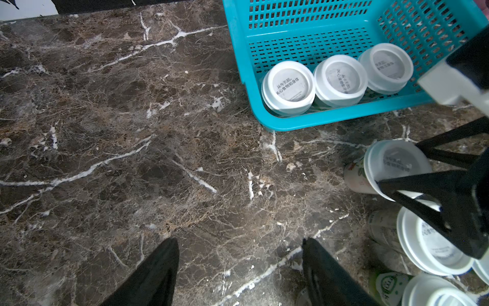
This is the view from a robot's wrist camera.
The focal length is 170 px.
**Coming at the yogurt cup at (287,85) from the side nearest the gripper: is that from the left or right in the image?**
left

**Sweeping across the picture rightward, which of the yogurt cup at (287,85) or the dropped cup at (393,158) gets touched first?**
the yogurt cup

**In a top-to-bottom list of what's in the photo, would the dropped cup at (393,158) be placed ahead of the yogurt cup at (287,85)?**
no

